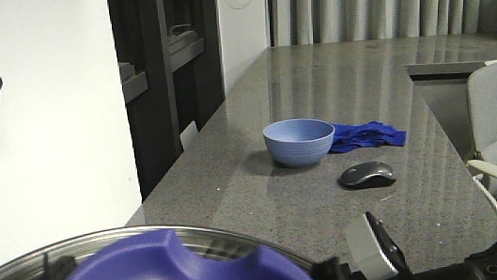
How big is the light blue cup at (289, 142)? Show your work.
Actual size ≈ 13.0 cm
Endpoints: (265, 142), (332, 142)
Size in the image = 332 − 265 = 67 px
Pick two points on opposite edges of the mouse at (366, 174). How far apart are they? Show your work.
Actual size ≈ 4.5 cm
Endpoints: (366, 162), (368, 187)
Size in the image = √((368 − 366)² + (187 − 162)²) = 25 px
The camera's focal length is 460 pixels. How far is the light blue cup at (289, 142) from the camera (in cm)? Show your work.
Depth = focal length × actual size / size in the image = 460 × 13.0 / 67 = 89.3 cm
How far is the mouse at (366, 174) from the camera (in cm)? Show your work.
Depth = focal length × actual size / size in the image = 460 × 4.5 / 25 = 82.8 cm
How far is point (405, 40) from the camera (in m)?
2.209
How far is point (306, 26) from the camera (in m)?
2.400
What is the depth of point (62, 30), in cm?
61.5
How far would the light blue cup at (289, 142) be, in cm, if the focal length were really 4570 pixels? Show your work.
Depth = focal length × actual size / size in the image = 4570 × 13.0 / 67 = 886.7 cm
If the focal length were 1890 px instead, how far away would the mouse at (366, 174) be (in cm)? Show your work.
Depth = focal length × actual size / size in the image = 1890 × 4.5 / 25 = 340.2 cm
